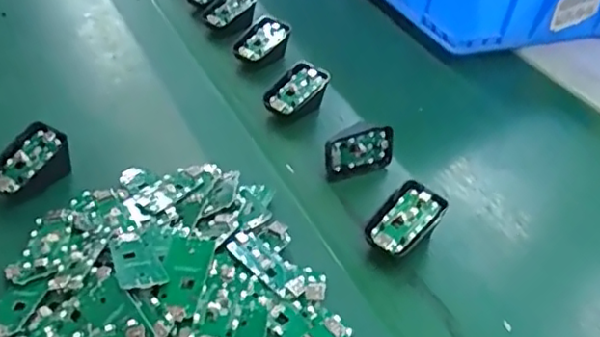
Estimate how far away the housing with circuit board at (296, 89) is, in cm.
65.3
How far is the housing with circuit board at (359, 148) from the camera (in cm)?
58.3
